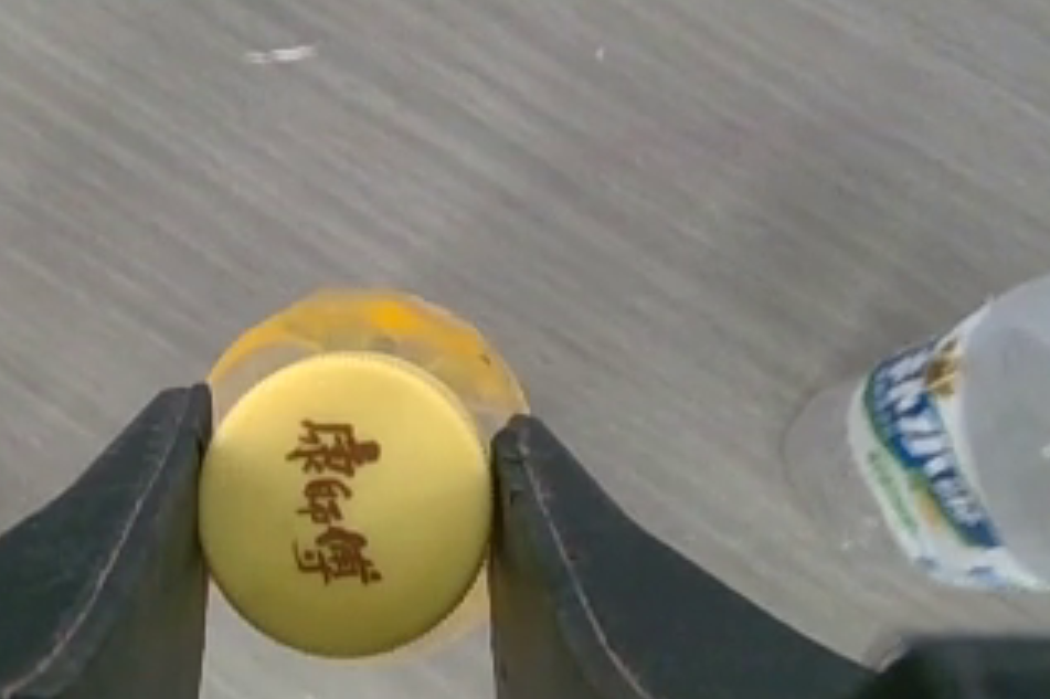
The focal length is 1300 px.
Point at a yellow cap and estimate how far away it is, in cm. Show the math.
Pixel: (346, 472)
Endpoints: (344, 352), (344, 654)
Size in the image = 654 - 352 = 302 px
Real size ≈ 2.9 cm
Distance = focal length · real size / size in the image = 1300 · 2.9 / 302 = 12.5 cm
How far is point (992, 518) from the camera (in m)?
0.277
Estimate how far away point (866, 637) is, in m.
0.413
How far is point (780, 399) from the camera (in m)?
0.430
